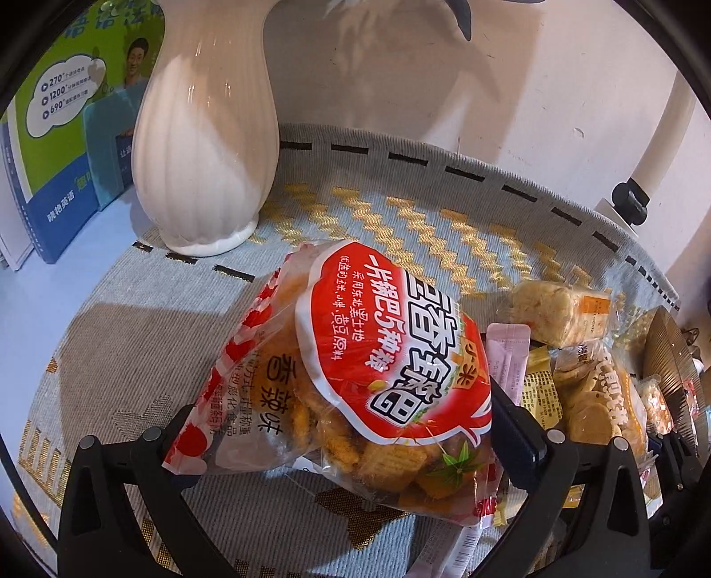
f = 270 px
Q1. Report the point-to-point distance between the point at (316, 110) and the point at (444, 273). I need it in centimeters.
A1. I get 16.9 centimeters.

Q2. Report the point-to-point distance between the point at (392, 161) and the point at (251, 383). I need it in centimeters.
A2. I get 15.6 centimeters.

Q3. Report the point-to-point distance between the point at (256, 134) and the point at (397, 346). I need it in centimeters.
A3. I get 12.0 centimeters.

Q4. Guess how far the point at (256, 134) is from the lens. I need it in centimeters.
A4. 11.3 centimeters, roughly.

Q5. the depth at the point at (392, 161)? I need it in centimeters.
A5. Depth: 16.3 centimeters.

